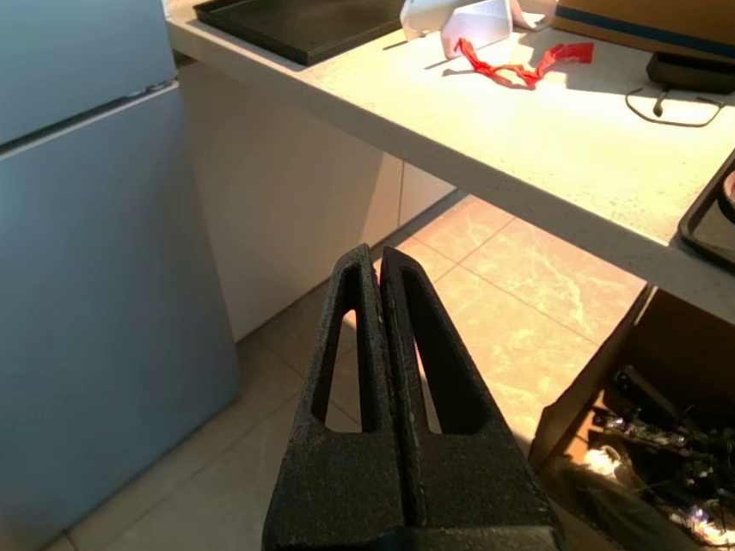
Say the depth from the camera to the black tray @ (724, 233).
48.7 cm.
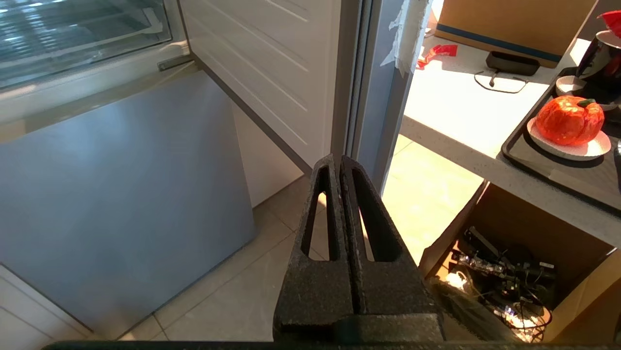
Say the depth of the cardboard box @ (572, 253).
110.6 cm.
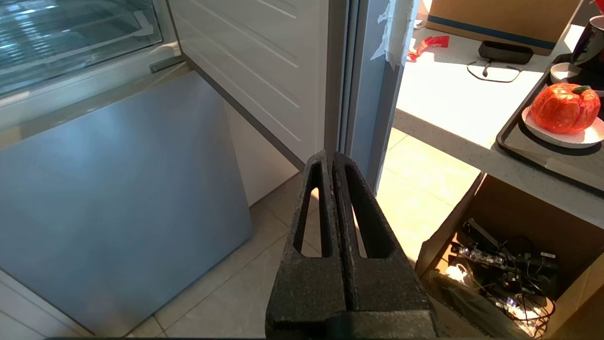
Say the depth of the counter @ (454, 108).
53.2 cm.
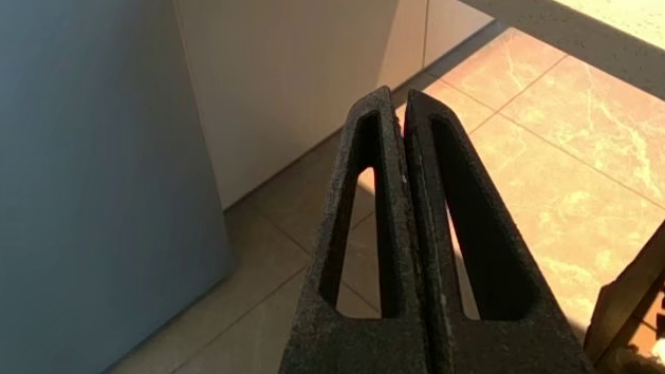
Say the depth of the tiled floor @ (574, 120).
160.2 cm.
